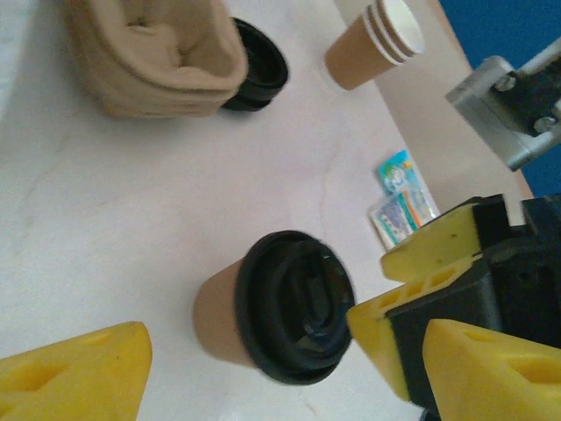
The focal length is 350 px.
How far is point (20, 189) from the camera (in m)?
0.209
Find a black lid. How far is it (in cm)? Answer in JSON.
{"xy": [294, 297], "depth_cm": 18.7}
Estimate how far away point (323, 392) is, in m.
0.311
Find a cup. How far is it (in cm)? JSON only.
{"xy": [384, 37], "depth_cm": 41.1}
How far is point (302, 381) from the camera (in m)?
0.186
